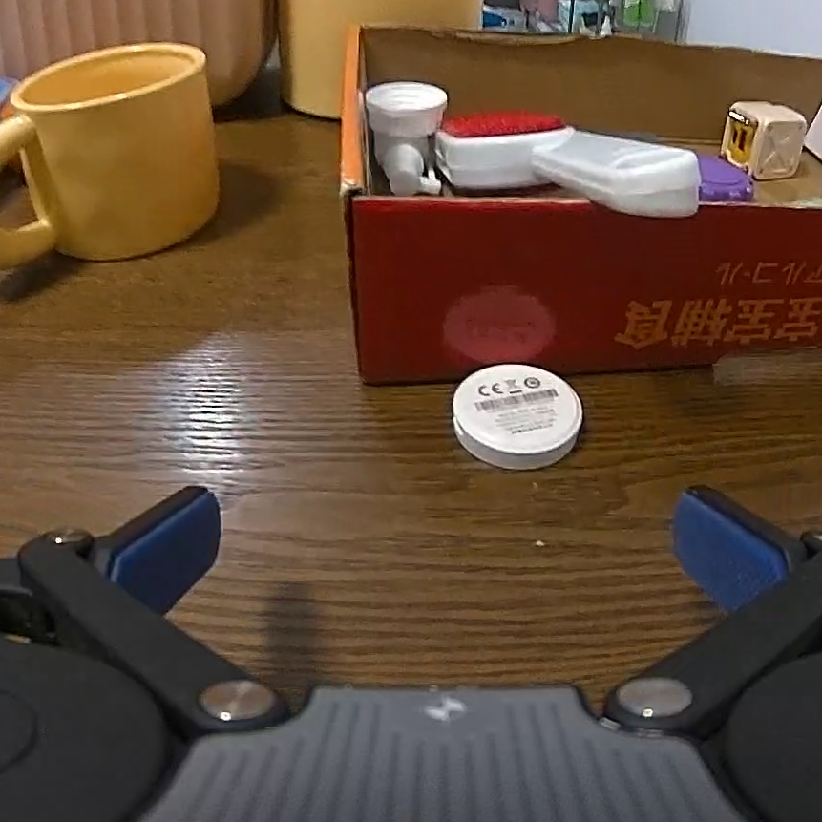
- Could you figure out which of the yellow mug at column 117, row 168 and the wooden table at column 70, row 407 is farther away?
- The yellow mug.
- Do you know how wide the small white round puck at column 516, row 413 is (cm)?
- About 4.1 centimetres.
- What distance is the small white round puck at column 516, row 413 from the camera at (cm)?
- About 22.1 centimetres.
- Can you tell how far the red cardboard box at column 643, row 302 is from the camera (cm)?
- About 23.2 centimetres.
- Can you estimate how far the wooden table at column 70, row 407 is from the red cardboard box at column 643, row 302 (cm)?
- About 20.2 centimetres.
